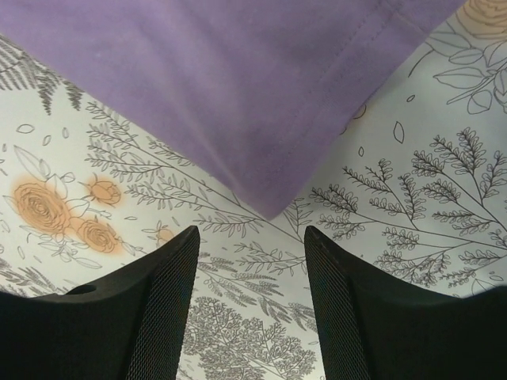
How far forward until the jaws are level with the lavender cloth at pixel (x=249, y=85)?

Still 4.2 centimetres.

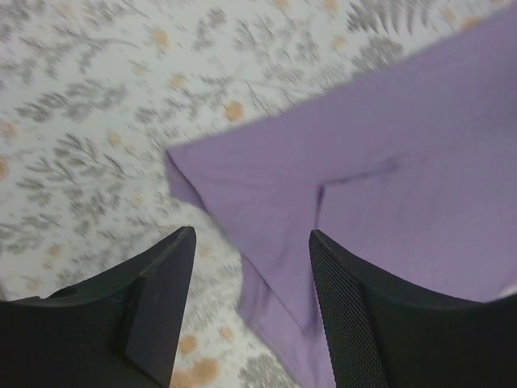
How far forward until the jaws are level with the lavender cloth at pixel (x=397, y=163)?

Still 19.6 centimetres.

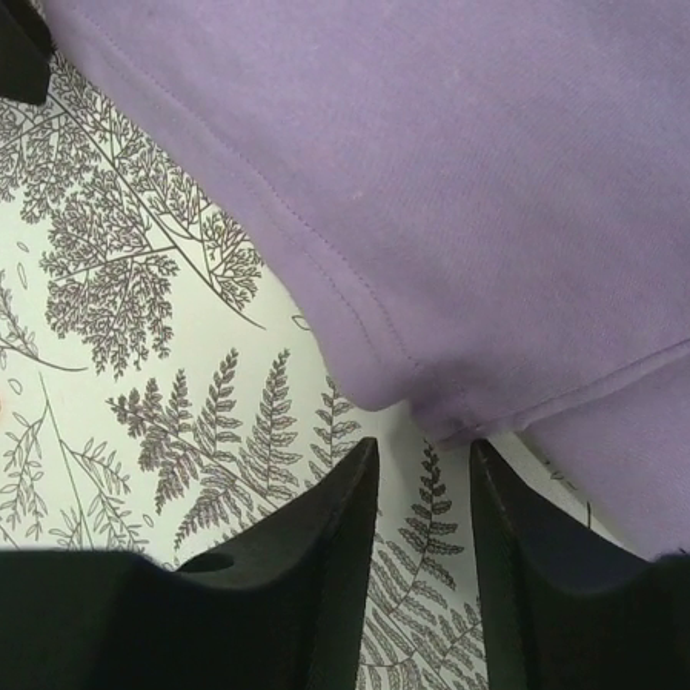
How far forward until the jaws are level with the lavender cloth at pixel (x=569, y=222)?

Still 2.2 centimetres.

